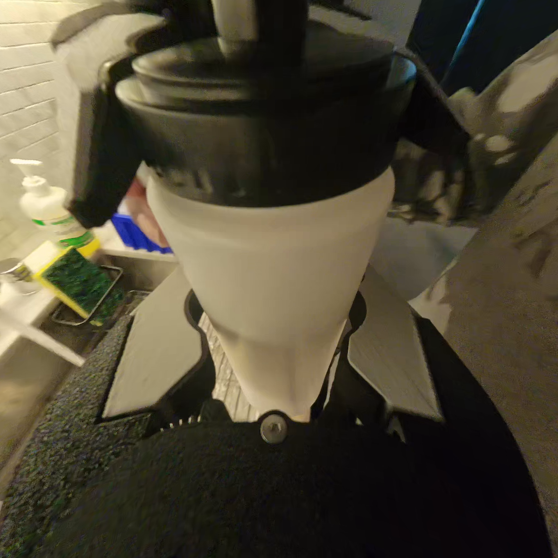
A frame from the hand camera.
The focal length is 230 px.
The spot at x=543, y=464 and the spot at x=177, y=384: which is further from the camera? Reply in plain English.
The spot at x=543, y=464 lies farther out.

Can you see whether the spot at x=387, y=237 or the spot at x=239, y=309 is farther from the camera? Reply in plain English.
I'd go with the spot at x=387, y=237.

depth from camera for the spot at x=403, y=131
Give it in inches. Reply in plain English.
Somewhere near 2.7 in.

Any idea how far the spot at x=512, y=123 is from the spot at x=177, y=384 in inches? Reply in plain English.
Looks like 12.4 in.

What is the Euclidean distance between the spot at x=543, y=464 and the spot at x=239, y=309 in inches? Reply in plain English.
My estimate is 7.6 in.

Please identify which of the spot at x=550, y=400 and the spot at x=512, y=123 is nearest the camera. Reply in plain English.
The spot at x=550, y=400, I think.

